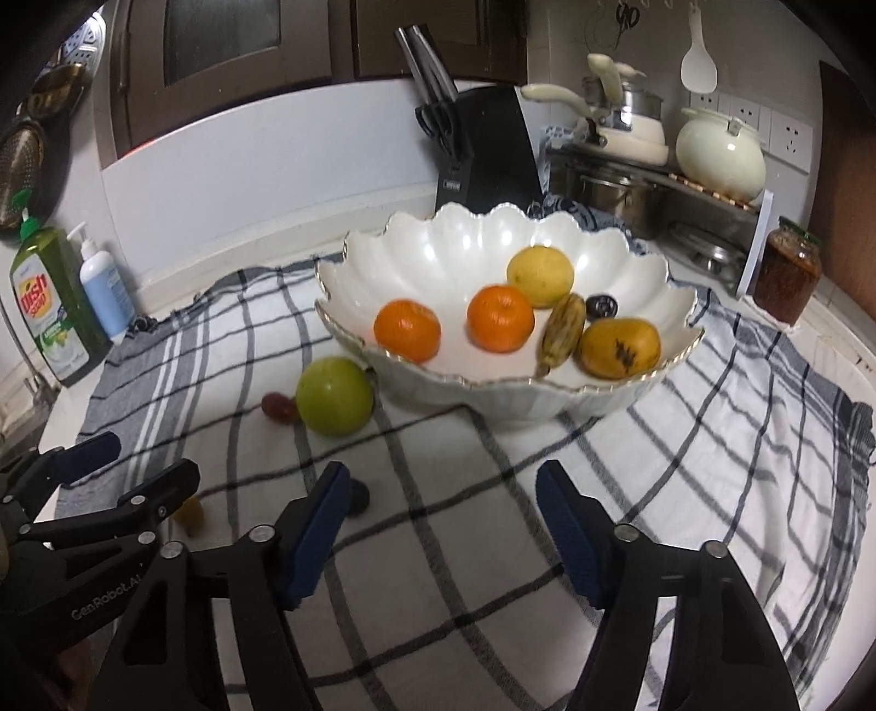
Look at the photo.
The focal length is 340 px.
Question: How wide is the fruit at [500, 312], for grasping purposes in m? No need to be exact.
Answer: 0.05 metres

Question: From the blueberry at [600, 304], how far is the fruit at [500, 312] in m? No need to be exact.
Answer: 0.10 metres

Question: depth check: the blueberry at [600, 304] vs the fruit at [500, 312], which is farther
Answer: the blueberry

